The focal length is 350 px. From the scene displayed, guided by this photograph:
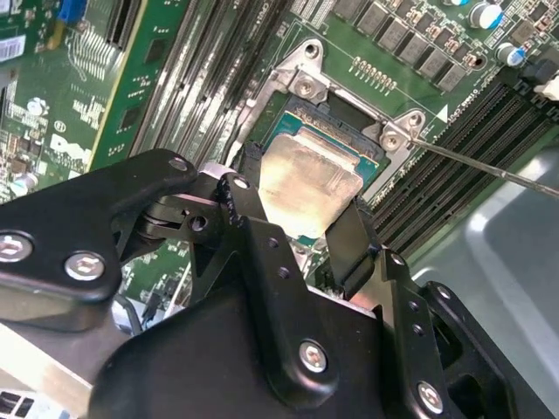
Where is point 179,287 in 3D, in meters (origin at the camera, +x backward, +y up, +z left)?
(-0.222, -0.051, 0.063)

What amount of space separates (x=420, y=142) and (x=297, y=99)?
0.184 feet

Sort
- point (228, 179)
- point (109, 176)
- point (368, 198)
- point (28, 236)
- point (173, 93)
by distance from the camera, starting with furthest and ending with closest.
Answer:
point (368, 198)
point (173, 93)
point (228, 179)
point (109, 176)
point (28, 236)

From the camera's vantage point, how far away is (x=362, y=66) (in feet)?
0.466

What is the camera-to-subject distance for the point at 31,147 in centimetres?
16.5

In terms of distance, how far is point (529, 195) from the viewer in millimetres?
165

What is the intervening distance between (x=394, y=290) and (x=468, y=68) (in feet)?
0.338

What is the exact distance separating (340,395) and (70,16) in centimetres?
15.1

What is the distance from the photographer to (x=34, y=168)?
17.4 cm

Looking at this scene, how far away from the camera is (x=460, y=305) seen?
10.9cm

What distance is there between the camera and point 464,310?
0.108m

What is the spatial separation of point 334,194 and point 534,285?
0.092 m

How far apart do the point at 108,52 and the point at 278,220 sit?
0.099 meters

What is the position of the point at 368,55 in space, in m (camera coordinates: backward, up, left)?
(-0.140, 0.062, -0.037)

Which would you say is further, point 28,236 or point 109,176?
point 109,176

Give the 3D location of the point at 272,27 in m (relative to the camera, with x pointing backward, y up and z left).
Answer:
(-0.134, 0.070, 0.002)

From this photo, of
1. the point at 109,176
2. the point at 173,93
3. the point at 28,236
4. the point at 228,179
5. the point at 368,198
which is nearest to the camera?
the point at 28,236

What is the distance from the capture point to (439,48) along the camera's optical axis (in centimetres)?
13.7

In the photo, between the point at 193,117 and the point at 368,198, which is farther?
the point at 368,198

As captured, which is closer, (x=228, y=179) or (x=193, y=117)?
(x=228, y=179)

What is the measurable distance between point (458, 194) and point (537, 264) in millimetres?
47

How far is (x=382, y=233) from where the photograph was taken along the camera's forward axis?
0.625 ft

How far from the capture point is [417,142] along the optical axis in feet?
0.495
